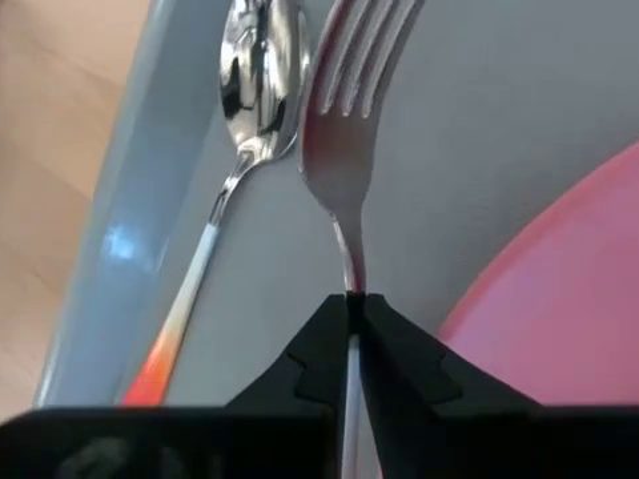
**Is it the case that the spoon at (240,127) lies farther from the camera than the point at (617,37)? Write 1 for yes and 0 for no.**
1

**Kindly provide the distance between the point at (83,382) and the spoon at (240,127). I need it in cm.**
12.3 centimetres

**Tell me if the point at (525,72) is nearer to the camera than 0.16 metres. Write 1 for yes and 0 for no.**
1

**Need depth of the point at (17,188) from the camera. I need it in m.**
0.207 metres

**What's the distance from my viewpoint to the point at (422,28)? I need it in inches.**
4.7 inches

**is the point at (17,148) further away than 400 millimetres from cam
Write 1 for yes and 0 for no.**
0

